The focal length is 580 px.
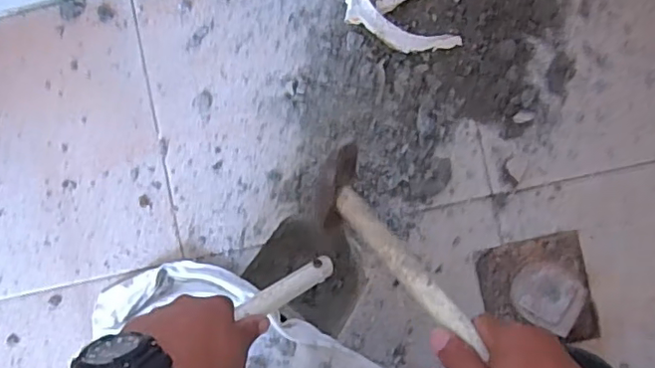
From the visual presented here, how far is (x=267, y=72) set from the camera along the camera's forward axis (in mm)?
564

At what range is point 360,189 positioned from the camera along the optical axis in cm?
54.8

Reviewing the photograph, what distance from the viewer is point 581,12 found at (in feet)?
1.821

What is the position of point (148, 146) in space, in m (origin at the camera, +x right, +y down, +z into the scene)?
(-0.171, -0.036, 0.566)

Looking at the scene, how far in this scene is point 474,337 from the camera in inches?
16.70

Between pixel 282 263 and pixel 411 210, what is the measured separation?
0.150 m

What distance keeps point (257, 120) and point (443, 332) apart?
266 mm

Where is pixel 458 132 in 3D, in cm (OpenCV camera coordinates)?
(12.7, -5.0, 55.4)

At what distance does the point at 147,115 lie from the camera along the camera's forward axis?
0.570m

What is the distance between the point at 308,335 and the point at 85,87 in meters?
0.322

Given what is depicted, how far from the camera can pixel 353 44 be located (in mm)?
554

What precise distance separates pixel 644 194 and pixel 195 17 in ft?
1.536

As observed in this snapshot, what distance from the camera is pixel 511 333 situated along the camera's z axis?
396mm

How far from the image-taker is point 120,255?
563mm

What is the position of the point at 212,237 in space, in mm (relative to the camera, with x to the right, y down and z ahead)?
(-109, 51, 559)

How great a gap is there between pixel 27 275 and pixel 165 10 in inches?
11.27

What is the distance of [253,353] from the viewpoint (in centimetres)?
55.6

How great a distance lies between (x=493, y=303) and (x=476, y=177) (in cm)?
12.1
